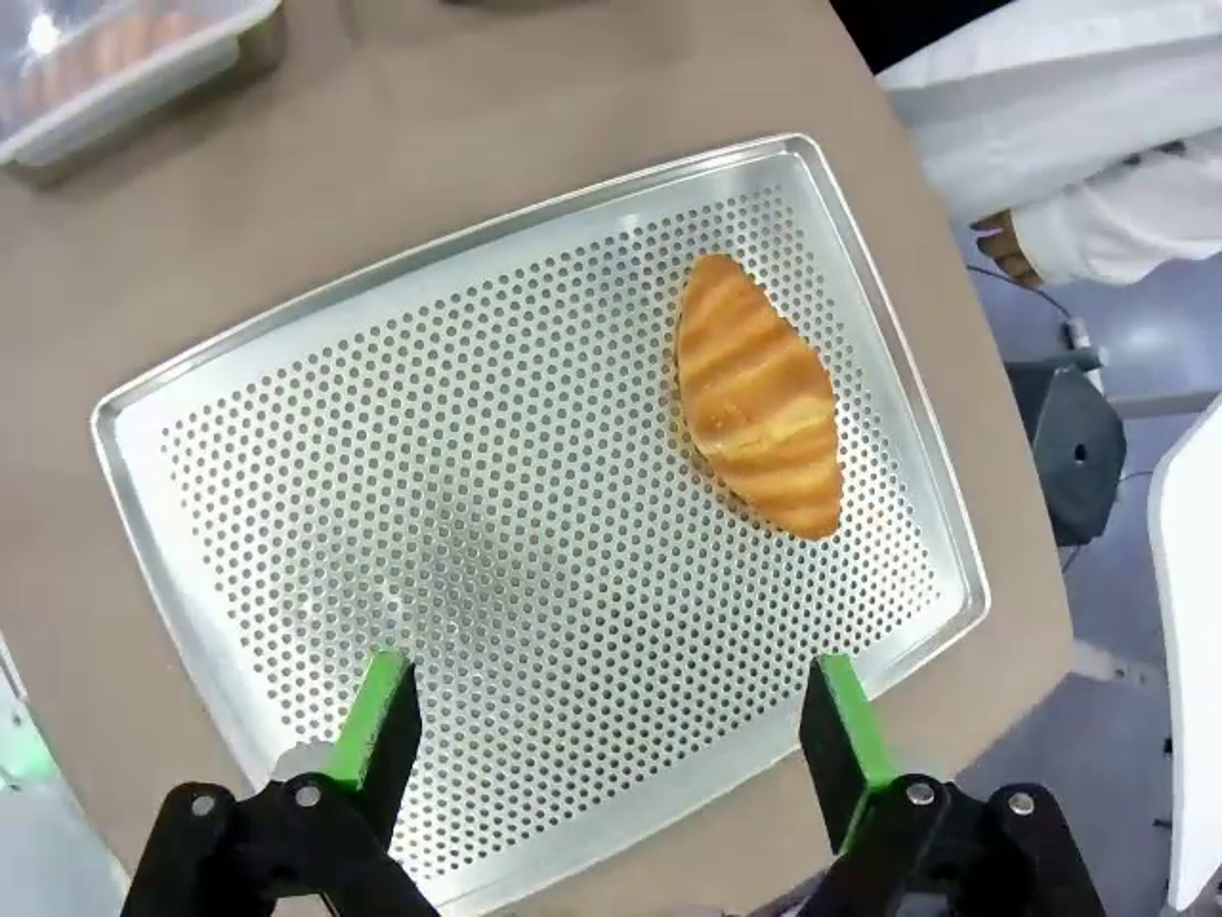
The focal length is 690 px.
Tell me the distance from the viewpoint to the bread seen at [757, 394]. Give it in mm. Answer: About 301 millimetres from the camera.
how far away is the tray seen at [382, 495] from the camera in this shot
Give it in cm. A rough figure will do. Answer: Roughly 30 centimetres.
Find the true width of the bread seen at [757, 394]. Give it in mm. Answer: Roughly 72 millimetres.
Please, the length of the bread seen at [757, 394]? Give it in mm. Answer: 120 millimetres.
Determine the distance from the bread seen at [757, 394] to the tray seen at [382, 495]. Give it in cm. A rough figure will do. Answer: Just about 18 centimetres.
